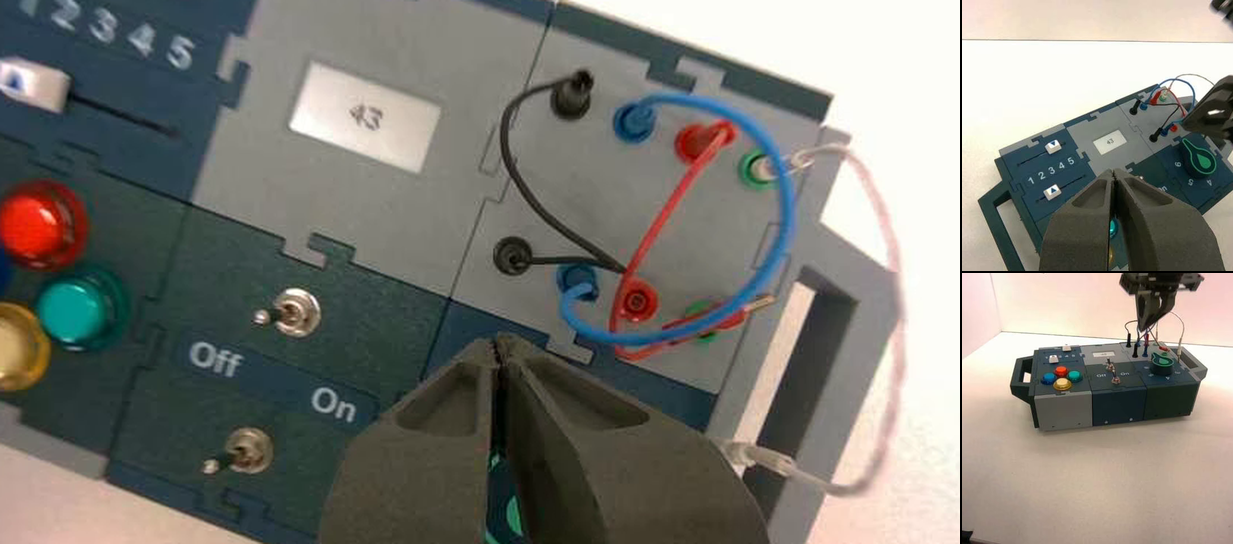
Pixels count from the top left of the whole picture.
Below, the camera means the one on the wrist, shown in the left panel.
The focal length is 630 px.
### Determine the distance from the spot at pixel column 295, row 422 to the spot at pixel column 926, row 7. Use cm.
30.5 cm

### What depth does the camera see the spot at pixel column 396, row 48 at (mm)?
210 mm

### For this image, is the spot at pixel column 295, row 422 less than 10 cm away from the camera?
No

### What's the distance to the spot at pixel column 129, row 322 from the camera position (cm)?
22.0 cm

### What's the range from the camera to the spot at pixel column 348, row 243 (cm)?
21.6 cm

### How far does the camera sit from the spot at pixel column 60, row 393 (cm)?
22.3 cm

